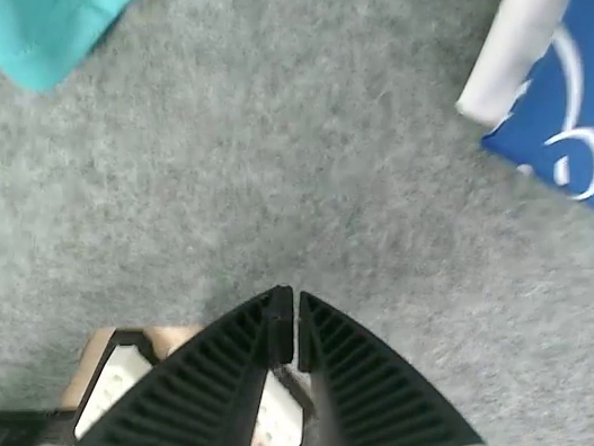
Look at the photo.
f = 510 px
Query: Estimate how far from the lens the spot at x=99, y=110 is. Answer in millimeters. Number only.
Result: 204
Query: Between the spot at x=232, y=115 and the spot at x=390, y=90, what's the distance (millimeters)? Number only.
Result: 62
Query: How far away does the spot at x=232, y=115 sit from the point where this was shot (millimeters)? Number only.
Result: 201
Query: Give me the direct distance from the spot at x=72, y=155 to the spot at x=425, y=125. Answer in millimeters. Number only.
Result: 143
